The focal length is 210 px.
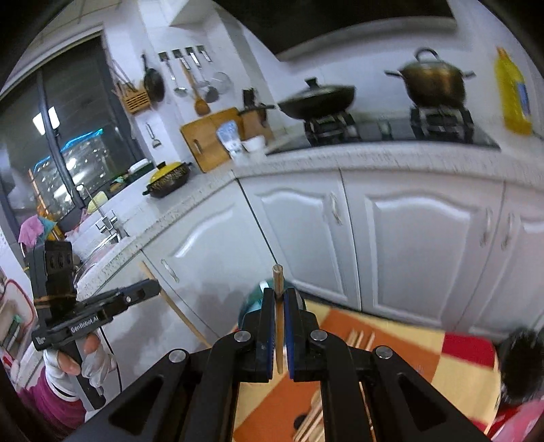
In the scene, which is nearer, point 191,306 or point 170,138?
point 191,306

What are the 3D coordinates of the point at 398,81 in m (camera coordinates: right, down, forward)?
(0.553, -0.710, 0.604)

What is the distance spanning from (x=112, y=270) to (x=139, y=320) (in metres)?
0.22

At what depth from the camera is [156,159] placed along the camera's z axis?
1035 mm

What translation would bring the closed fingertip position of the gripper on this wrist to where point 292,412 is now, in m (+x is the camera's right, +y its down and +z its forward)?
(0.031, 0.266, 0.149)

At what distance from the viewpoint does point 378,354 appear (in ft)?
0.22

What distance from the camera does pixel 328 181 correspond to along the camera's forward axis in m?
0.57

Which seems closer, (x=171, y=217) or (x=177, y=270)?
(x=171, y=217)

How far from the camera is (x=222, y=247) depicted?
0.84m

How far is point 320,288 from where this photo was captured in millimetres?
986

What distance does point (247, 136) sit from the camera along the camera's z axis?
41.52 inches

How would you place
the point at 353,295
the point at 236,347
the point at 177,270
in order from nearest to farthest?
1. the point at 236,347
2. the point at 177,270
3. the point at 353,295

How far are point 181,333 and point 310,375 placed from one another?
2.775ft

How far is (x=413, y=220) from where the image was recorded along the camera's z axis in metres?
0.47

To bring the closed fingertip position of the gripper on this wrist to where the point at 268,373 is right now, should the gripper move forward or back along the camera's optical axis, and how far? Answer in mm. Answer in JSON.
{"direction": "back", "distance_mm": 60}

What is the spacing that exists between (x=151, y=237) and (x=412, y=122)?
0.96 meters

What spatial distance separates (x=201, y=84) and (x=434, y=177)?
1099 millimetres

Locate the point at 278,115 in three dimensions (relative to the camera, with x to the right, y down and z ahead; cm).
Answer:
(2.5, -76.7, 111.3)

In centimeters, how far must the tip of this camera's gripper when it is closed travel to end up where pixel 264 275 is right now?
92.9

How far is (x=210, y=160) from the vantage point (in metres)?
0.99

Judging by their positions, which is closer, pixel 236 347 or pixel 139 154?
pixel 236 347

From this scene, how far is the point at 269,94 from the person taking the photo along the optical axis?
3.386 feet

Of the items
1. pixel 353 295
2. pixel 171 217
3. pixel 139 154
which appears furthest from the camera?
pixel 139 154

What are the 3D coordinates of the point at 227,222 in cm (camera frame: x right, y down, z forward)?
(-18.9, -7.7, 84.0)

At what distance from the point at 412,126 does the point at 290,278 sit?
0.92 m

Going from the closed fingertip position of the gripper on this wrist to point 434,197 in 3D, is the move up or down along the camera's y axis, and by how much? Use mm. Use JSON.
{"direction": "up", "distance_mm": 142}

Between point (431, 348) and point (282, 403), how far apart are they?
29.2 cm
